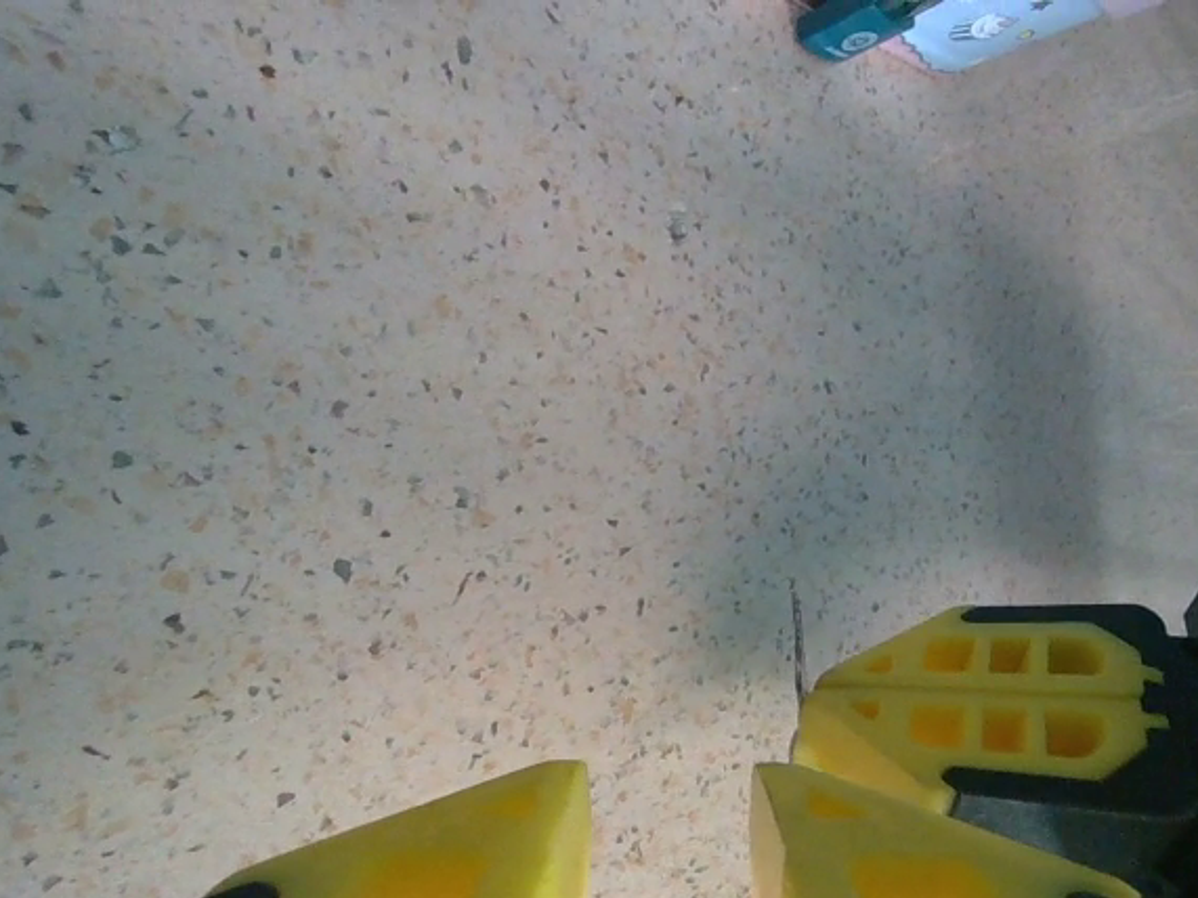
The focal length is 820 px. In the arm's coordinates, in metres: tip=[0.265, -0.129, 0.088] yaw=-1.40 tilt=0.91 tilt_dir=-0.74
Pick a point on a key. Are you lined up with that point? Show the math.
Key: at (796, 640)
Going straight down, the gripper lands at: (364, 699)
Error right in the picture: about 0.129 m
Error up in the picture: about -0.001 m
Picture right, in the arm's axes = (cos(yaw), sin(yaw)) = (cos(-1.40), sin(-1.40)) = (0.170, -0.985)
Picture up, in the arm's axes = (-sin(yaw), cos(yaw)) = (0.985, 0.170)
Move = error right * picture right + error up * picture up = 0.129 * (0.170, -0.985) + (-0.001) * (0.985, 0.170) = (0.021, -0.127) m
Goal = tip + move = (0.265, -0.129) + (0.021, -0.127) = (0.286, -0.256) m
Distance to move = sqrt(0.021^2 + (-0.127)^2) = 0.129 m
Lined up (within 0.02 m)? 0.129 >= 0.02, so no
